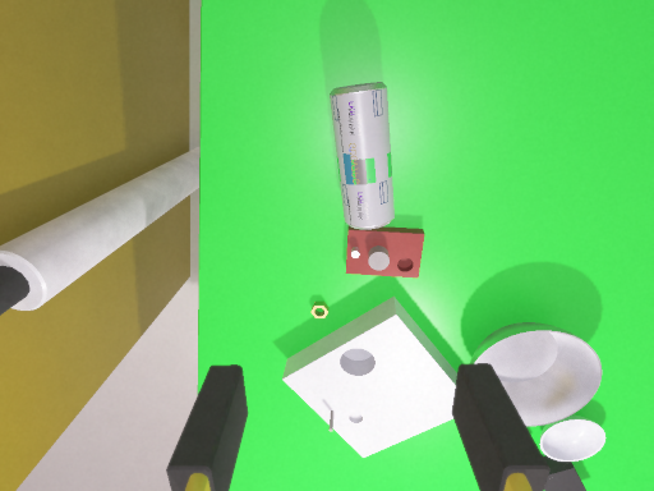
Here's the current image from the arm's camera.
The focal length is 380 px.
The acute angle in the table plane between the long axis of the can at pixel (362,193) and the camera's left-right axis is 83°.
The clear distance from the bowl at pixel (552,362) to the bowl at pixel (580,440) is 1.9 inches.
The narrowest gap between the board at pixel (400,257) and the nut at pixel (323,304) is 2.2 inches.
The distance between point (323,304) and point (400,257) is 4.5 inches.
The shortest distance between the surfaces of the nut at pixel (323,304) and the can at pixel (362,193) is 4.8 inches.
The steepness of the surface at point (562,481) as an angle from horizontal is 0°.
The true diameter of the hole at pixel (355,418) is 0.7 inches.
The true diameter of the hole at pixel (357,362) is 1.7 inches.
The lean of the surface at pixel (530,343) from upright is 90°.
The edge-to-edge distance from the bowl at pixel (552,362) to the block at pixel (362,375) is 0.4 inches.
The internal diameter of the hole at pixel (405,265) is 0.7 inches.
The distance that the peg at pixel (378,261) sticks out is 0.6 inches.
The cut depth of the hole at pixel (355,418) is 0.3 inches.
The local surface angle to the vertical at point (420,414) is 90°.
